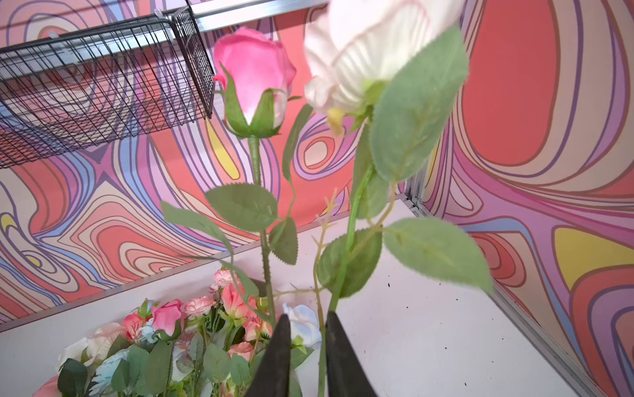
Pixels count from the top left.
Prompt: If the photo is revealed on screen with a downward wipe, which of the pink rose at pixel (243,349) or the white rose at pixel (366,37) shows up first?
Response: the white rose

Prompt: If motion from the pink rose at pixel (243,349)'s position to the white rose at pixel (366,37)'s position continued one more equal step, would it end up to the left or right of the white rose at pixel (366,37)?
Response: right

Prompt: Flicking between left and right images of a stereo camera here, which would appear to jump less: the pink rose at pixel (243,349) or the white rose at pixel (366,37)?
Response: the pink rose

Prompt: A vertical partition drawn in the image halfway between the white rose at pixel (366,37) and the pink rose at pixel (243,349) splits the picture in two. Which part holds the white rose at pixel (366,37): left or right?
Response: right

